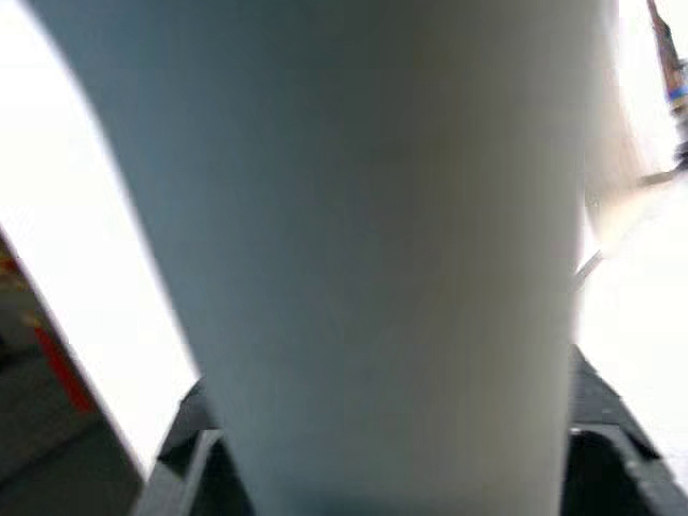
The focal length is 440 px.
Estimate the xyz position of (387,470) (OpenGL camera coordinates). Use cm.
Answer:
(0.7, -3.2, -6.5)

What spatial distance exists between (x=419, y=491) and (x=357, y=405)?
0.066 feet

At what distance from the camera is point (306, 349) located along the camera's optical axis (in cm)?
6.9

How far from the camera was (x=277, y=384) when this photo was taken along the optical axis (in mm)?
66

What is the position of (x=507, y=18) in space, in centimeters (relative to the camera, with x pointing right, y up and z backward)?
(2.8, 4.0, -7.4)

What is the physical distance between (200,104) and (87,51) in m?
0.029

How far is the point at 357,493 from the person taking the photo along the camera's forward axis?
0.226 ft

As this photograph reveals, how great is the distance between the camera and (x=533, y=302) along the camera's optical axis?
6.9cm

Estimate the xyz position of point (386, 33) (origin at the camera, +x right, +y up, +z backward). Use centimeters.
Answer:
(0.7, 3.5, -6.9)

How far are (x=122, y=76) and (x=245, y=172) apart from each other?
3.0 cm

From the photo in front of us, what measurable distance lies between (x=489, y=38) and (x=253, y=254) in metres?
0.057

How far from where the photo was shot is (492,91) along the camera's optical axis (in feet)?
0.248

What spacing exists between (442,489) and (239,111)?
70 mm

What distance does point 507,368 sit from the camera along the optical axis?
0.061 m

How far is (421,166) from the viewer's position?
74 mm

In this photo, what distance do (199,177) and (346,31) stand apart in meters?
0.037

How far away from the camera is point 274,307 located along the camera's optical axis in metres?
0.086

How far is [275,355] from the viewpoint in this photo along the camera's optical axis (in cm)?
6.8
